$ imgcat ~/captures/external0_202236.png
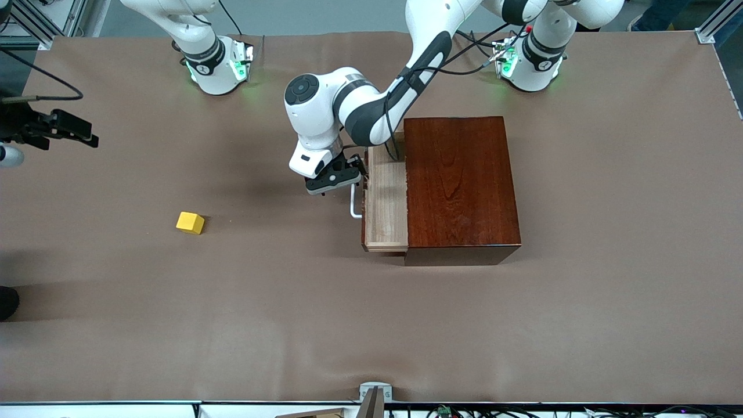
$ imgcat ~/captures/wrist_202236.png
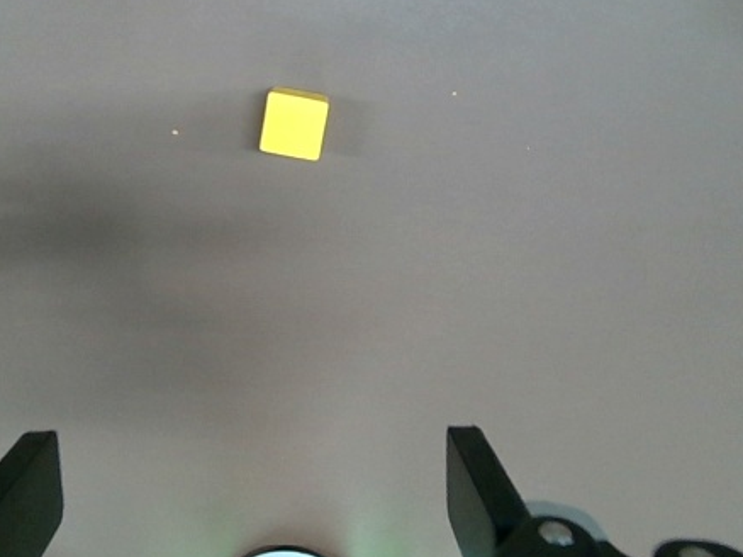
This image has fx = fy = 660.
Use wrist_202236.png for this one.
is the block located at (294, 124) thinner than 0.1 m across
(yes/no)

yes

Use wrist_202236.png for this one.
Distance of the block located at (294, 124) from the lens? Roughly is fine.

0.53 m

